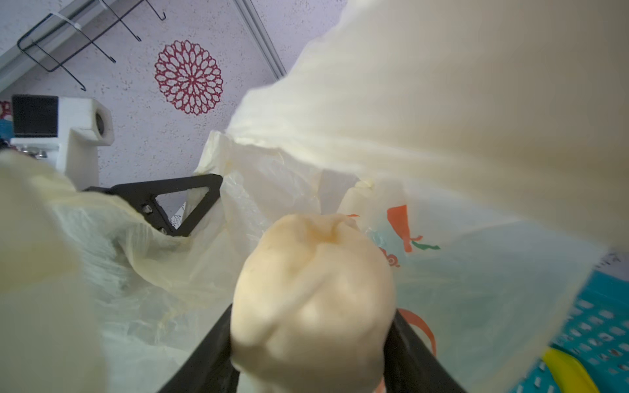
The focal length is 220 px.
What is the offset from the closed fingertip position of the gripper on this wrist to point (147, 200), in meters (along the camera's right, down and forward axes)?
(-0.122, -0.043, 0.070)

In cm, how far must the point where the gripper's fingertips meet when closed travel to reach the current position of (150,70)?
65.4

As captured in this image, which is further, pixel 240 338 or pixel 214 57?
pixel 214 57

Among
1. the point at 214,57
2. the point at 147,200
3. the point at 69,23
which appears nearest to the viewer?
the point at 147,200

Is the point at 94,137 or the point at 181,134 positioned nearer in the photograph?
the point at 94,137

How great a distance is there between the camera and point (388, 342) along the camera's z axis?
85 mm

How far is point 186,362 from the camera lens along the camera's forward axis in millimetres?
63

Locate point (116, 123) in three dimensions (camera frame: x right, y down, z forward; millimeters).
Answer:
(-448, -144, 503)

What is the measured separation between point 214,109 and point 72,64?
28.5 centimetres

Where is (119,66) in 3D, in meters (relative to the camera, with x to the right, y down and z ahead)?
(-0.420, -0.253, 0.479)

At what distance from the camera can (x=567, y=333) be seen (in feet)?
0.651

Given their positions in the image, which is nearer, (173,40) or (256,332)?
(256,332)

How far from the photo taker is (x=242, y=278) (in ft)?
0.249

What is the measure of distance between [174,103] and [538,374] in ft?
2.556

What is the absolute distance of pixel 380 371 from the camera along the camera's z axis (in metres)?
0.074

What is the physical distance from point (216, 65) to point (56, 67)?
31.8 cm

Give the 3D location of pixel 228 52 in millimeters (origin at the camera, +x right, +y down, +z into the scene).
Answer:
(-239, -370, 629)

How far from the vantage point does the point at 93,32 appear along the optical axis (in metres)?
0.432

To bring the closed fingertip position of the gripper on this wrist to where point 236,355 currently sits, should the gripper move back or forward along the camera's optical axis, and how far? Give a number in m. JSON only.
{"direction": "back", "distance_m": 0.022}

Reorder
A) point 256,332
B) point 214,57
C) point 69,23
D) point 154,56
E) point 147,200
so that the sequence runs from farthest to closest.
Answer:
point 214,57 > point 154,56 > point 69,23 > point 147,200 > point 256,332

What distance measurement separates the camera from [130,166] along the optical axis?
545 millimetres

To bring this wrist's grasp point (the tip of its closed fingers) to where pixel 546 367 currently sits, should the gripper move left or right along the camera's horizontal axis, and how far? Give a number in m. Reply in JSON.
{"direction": "right", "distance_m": 0.223}

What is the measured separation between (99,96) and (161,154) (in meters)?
0.161

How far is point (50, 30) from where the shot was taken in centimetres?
38.9

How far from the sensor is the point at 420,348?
0.068 m

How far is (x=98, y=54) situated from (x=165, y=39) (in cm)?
13.8

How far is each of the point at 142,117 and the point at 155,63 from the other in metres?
0.122
